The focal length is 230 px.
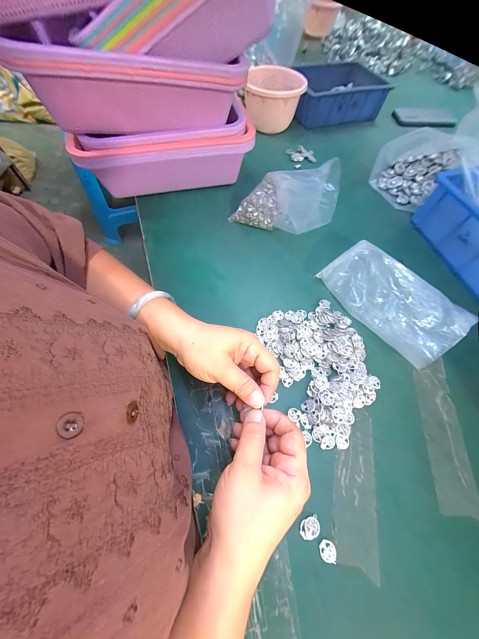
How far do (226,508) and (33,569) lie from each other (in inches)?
4.11

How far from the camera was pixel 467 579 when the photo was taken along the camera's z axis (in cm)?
20.9

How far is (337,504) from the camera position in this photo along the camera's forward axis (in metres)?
0.231

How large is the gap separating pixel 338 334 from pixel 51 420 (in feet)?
1.008

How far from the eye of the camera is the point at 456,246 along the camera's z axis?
37.0cm

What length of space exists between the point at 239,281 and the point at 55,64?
33.1 centimetres

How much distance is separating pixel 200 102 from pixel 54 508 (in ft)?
1.531

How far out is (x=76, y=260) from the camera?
9.31 inches

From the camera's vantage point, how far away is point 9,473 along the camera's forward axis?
108 mm

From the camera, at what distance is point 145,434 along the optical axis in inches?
6.37

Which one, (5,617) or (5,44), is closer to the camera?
(5,617)

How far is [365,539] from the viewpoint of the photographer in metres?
0.218

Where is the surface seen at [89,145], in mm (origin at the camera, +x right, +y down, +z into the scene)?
(-229, -265, 343)

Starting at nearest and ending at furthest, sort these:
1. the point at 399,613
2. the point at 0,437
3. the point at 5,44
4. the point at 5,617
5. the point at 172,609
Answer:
1. the point at 5,617
2. the point at 0,437
3. the point at 172,609
4. the point at 399,613
5. the point at 5,44

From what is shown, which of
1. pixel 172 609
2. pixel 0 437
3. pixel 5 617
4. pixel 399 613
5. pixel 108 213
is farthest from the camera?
pixel 108 213

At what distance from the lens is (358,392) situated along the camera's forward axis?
0.902ft

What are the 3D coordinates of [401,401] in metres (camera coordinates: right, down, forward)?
(0.202, 0.103, 0.281)

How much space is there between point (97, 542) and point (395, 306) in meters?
0.354

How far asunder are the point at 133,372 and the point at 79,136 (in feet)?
1.274

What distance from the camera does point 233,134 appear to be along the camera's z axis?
14.95 inches

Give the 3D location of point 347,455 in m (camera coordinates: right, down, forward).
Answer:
(0.120, 0.151, 0.250)

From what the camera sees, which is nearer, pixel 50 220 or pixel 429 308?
pixel 50 220

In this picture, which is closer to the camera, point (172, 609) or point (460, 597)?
point (172, 609)
